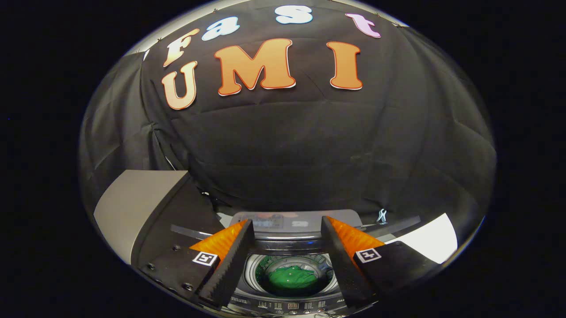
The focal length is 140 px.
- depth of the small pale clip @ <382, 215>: 100.2 cm
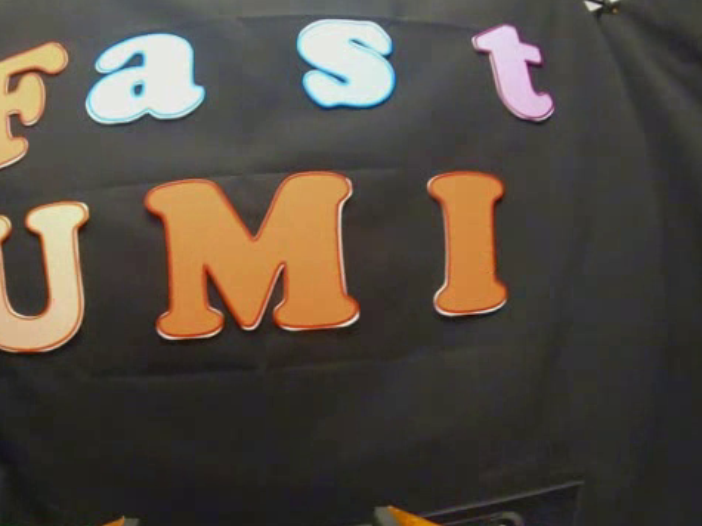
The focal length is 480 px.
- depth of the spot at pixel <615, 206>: 104.4 cm
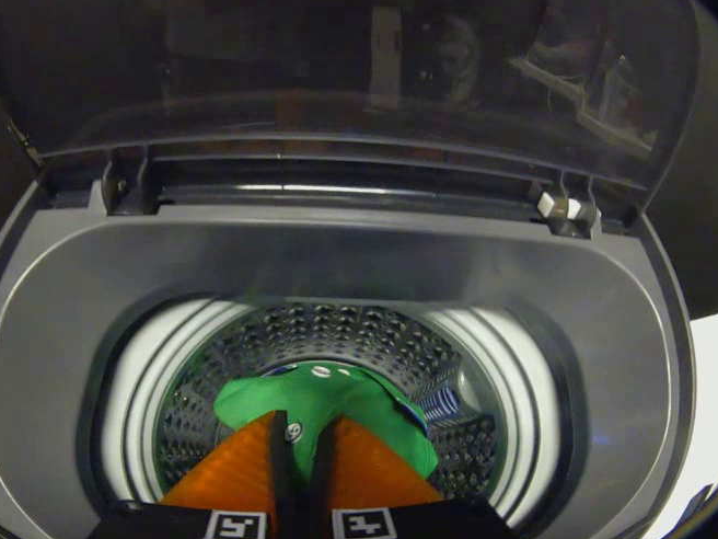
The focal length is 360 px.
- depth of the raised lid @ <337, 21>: 10.6 cm
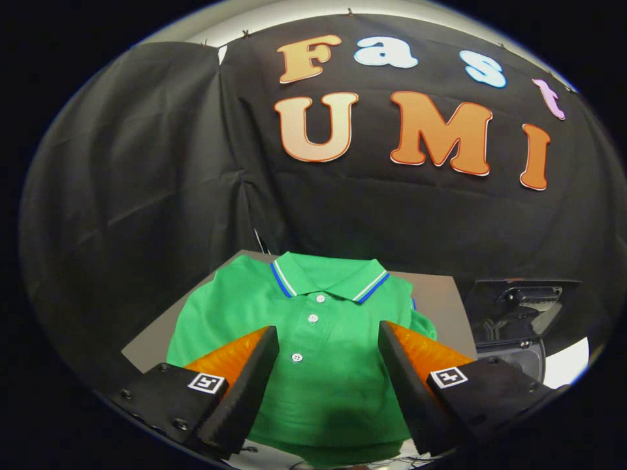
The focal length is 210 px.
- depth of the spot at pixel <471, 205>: 65.4 cm
